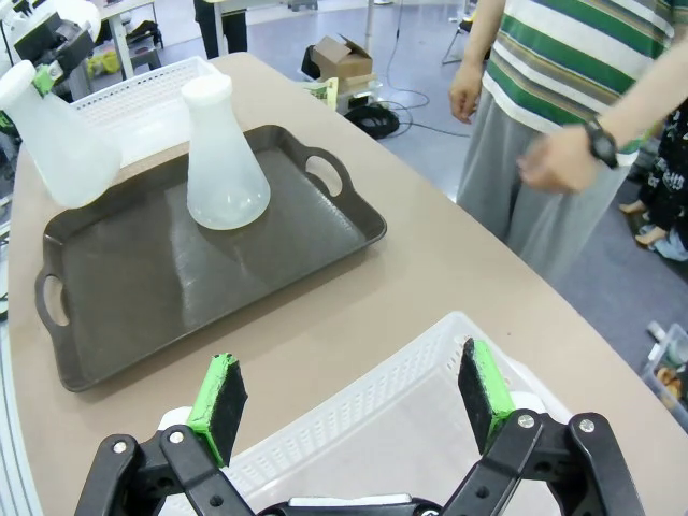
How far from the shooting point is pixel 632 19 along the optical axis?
38.0 cm

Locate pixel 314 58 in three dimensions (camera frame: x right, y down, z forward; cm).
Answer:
(-19.8, -135.0, 226.2)

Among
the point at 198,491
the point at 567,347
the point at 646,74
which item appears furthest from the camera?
the point at 646,74

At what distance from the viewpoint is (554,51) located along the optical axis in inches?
20.05

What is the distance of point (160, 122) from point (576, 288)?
1.636 m

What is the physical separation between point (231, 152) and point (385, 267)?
0.210 metres

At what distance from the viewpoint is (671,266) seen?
158.3 centimetres

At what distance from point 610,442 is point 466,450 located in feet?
0.843

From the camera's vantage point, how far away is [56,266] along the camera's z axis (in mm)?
404

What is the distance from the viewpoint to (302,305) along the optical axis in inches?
15.57

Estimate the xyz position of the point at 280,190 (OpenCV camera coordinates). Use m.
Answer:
(-0.086, -0.101, 0.502)

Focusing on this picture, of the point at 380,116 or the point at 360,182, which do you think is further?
the point at 380,116

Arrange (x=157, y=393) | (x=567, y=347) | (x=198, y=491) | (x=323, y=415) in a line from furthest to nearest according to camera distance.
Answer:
(x=567, y=347) > (x=157, y=393) > (x=323, y=415) > (x=198, y=491)

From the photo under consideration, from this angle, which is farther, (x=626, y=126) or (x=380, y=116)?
(x=380, y=116)

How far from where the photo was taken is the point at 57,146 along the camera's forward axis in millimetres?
304

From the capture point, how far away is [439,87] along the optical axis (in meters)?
2.687

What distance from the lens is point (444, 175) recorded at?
196.6 cm

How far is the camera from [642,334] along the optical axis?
1.331 metres

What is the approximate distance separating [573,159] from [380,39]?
11.737 feet

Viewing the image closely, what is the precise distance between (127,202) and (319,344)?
345 mm

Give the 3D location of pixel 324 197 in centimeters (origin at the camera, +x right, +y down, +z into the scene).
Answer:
(-2.7, -9.1, 49.5)

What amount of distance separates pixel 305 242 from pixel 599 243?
70.93 inches

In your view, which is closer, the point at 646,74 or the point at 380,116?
the point at 646,74
